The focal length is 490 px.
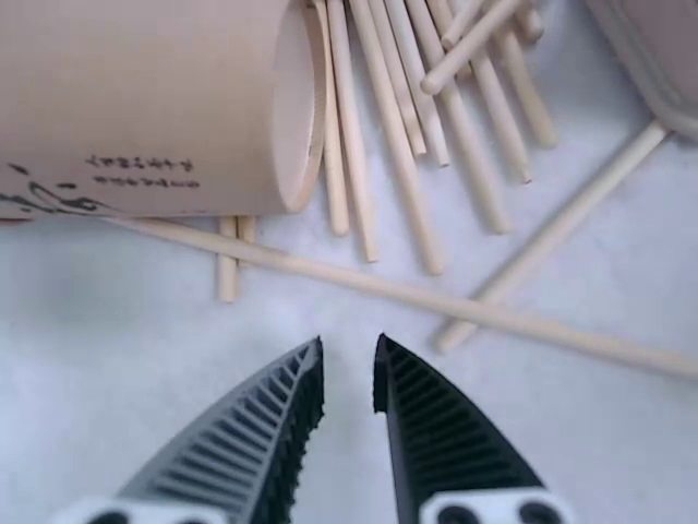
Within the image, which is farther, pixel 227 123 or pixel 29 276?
pixel 29 276

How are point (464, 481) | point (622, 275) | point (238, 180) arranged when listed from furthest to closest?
1. point (622, 275)
2. point (238, 180)
3. point (464, 481)

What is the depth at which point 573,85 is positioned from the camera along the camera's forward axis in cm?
16.9

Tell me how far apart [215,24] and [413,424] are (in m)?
0.091

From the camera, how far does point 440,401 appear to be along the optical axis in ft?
0.361

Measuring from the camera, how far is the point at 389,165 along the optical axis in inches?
6.97

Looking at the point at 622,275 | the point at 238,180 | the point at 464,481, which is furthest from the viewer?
the point at 622,275

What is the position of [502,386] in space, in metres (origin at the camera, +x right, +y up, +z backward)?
(0.056, -0.044, -0.168)

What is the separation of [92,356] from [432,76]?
15.5 cm

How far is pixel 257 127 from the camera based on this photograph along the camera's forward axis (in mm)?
107

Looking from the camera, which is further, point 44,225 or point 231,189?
point 44,225

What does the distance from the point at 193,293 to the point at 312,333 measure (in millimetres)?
47

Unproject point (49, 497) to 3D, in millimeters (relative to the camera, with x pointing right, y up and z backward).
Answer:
(-105, -88, -181)

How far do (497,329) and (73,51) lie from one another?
139 millimetres

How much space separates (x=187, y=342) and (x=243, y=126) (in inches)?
3.91

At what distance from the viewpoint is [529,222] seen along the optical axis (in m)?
0.169

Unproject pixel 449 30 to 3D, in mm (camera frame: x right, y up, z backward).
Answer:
(37, 75, -166)

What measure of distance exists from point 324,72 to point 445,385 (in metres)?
0.106

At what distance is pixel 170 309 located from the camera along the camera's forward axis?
181 millimetres

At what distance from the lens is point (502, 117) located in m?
0.167

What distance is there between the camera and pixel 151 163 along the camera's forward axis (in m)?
0.113

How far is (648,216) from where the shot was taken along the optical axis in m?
0.165
